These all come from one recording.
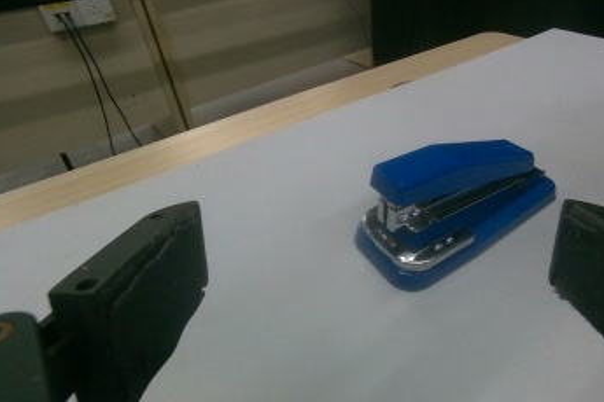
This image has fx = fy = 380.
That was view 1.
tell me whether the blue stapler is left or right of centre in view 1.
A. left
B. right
B
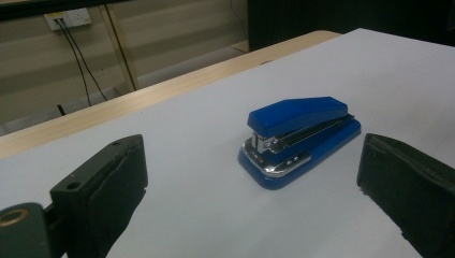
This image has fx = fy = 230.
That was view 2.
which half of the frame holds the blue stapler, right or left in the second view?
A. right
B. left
A
